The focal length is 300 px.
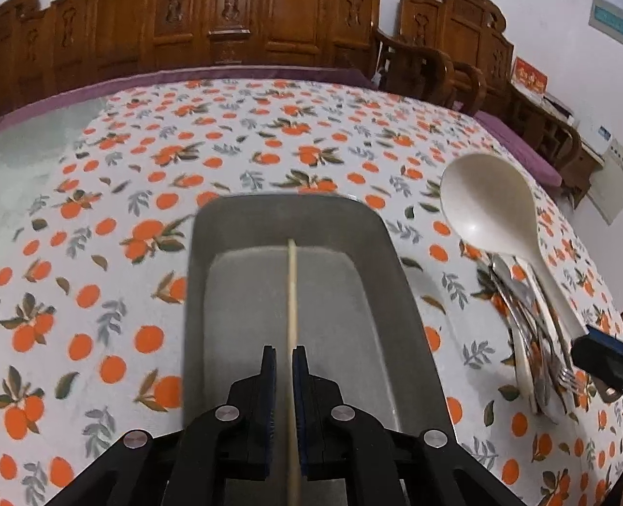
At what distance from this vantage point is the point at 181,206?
25.0 centimetres

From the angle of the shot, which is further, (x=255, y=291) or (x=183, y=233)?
(x=183, y=233)

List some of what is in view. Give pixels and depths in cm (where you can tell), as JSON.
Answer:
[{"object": "fork", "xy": [566, 376]}, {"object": "wooden chopstick", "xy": [292, 339]}, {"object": "grey metal tray", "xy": [208, 253], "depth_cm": 19.3}, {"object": "large white ladle", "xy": [488, 204], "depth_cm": 14.4}]

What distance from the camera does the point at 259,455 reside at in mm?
63

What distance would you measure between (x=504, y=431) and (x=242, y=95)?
558 millimetres

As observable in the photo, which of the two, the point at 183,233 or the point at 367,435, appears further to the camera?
the point at 183,233

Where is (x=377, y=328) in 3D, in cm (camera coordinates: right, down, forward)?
(4.6, 5.1, 19.9)

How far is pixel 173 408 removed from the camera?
142 mm

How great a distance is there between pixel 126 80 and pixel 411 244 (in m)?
1.141

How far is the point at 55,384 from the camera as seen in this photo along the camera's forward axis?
5.00 inches

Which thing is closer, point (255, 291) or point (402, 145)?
point (255, 291)

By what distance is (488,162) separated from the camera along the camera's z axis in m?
0.132

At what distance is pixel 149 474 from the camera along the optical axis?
5.0 cm

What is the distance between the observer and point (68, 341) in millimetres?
149

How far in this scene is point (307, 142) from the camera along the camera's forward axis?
1.179 feet

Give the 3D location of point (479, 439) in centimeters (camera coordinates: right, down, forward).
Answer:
(12.4, 12.7, 15.6)

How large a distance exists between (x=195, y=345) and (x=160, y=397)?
0.044 m

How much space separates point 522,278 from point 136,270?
0.380 metres
